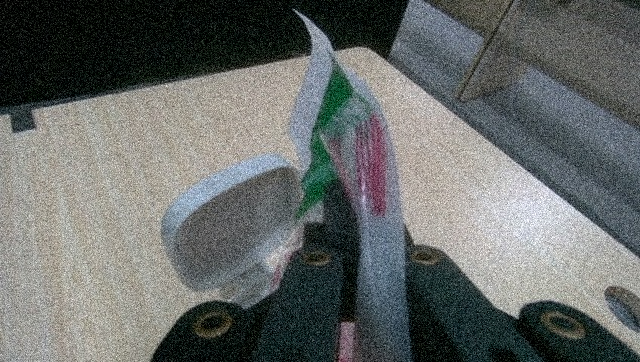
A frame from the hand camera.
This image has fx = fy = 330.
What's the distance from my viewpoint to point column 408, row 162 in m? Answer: 0.441 m
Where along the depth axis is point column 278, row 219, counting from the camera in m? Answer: 0.197 m
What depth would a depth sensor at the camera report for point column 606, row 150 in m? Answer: 1.759 m
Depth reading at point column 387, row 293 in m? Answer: 0.069 m
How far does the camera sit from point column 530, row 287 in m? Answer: 0.342 m
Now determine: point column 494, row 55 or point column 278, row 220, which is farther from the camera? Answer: point column 494, row 55
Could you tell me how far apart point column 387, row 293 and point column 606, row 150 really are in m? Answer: 2.289 m
